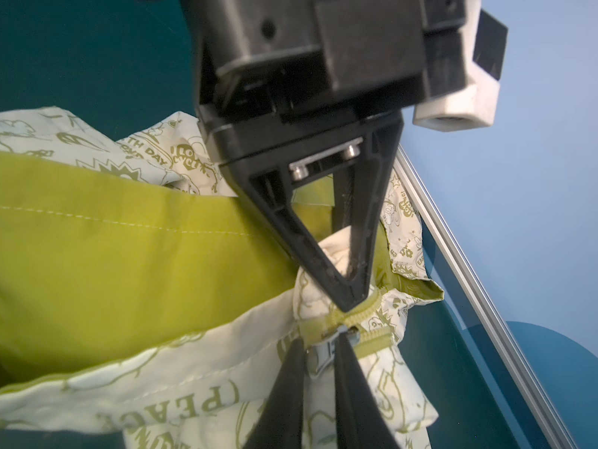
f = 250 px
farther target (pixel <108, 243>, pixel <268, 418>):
pixel <108, 243>
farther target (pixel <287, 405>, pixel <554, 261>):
pixel <554, 261>
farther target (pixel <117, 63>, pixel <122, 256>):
pixel <117, 63>
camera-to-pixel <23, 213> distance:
0.095 m
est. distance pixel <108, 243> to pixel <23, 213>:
0.026 m
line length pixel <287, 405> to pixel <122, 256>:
0.086 m
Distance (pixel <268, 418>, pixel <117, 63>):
0.412 m
